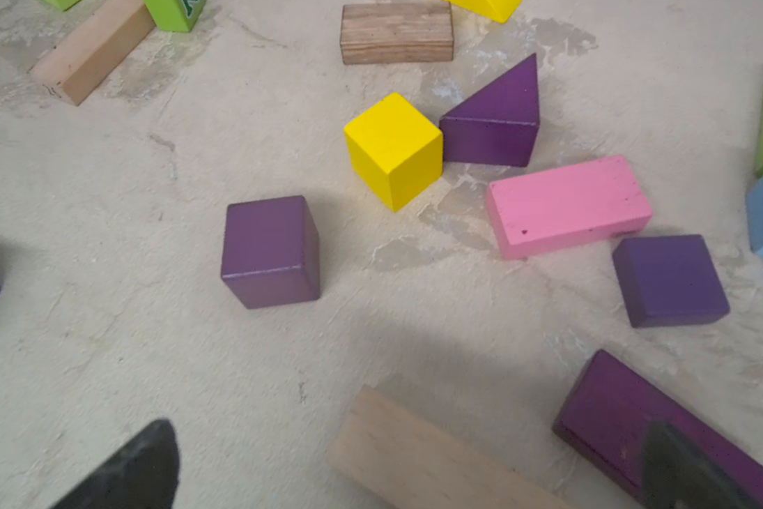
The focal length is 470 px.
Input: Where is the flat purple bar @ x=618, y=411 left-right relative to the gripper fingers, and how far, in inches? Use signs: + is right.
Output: +3
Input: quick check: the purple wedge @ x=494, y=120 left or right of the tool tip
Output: right
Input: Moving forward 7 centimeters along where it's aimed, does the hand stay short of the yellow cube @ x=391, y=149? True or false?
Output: true
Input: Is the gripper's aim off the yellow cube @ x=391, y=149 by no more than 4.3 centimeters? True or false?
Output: true
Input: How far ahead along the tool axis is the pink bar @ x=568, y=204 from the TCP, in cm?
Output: 11
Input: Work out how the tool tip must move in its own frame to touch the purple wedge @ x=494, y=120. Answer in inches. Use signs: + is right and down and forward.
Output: (+1, -1, +5)
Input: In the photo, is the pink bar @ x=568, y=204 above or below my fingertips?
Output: above
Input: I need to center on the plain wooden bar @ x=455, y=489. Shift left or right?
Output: right
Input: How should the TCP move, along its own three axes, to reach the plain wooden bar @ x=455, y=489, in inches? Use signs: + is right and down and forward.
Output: (+1, +2, +1)
